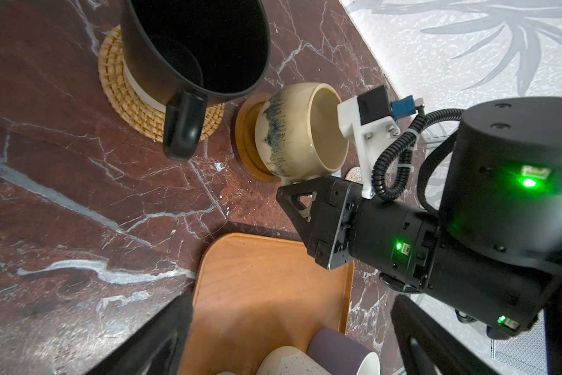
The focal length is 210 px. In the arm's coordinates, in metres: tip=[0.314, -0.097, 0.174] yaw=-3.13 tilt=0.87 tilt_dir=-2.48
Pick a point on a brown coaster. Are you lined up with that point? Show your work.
Brown coaster: at (244, 136)
Where the gripper would land if lowered straight down: (177, 243)
Offset right in the picture ~ 0.066 m
Offset up in the picture ~ 0.109 m
Picture right, in the arm's axes = (cos(yaw), sin(yaw)) = (cos(-3.13), sin(-3.13)) = (-1.000, -0.012)
Picture up, in the arm's axes = (-sin(yaw), cos(yaw)) = (0.012, -1.000)
Move = offset right * picture right + offset up * picture up = 0.066 * (-1.000, -0.012) + 0.109 * (0.012, -1.000) = (-0.065, -0.110) m
Goal = tip + move = (0.314, -0.097) + (-0.065, -0.110) = (0.249, -0.207) m
Distance to move = sqrt((-0.065)**2 + (-0.110)**2) = 0.128 m
Lined up (within 0.02 m)? 0.128 >= 0.02, so no
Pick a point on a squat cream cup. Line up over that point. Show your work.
Squat cream cup: at (294, 130)
Where the gripper would land if lowered straight down: (177, 243)
Offset right in the picture ~ 0.070 m
Offset up in the picture ~ 0.101 m
Picture right, in the arm's axes = (cos(yaw), sin(yaw)) = (cos(-3.13), sin(-3.13)) = (-1.000, -0.012)
Picture up, in the arm's axes = (-sin(yaw), cos(yaw)) = (0.012, -1.000)
Move = offset right * picture right + offset up * picture up = 0.070 * (-1.000, -0.012) + 0.101 * (0.012, -1.000) = (-0.069, -0.102) m
Goal = tip + move = (0.314, -0.097) + (-0.069, -0.102) = (0.245, -0.199) m
Distance to move = sqrt((-0.069)**2 + (-0.102)**2) = 0.123 m
Already lined up (within 0.02 m)? 0.123 >= 0.02, so no
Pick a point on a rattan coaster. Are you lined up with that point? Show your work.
Rattan coaster: at (122, 94)
Where the gripper would land if lowered straight down: (177, 243)
Offset right in the picture ~ -0.046 m
Offset up in the picture ~ 0.126 m
Picture right, in the arm's axes = (cos(yaw), sin(yaw)) = (cos(-3.13), sin(-3.13)) = (-1.000, -0.012)
Picture up, in the arm's axes = (-sin(yaw), cos(yaw)) = (0.012, -1.000)
Move = offset right * picture right + offset up * picture up = -0.046 * (-1.000, -0.012) + 0.126 * (0.012, -1.000) = (0.048, -0.125) m
Goal = tip + move = (0.314, -0.097) + (0.048, -0.125) = (0.362, -0.222) m
Distance to move = sqrt(0.048**2 + (-0.125)**2) = 0.134 m
Lined up (within 0.02 m)? 0.134 >= 0.02, so no
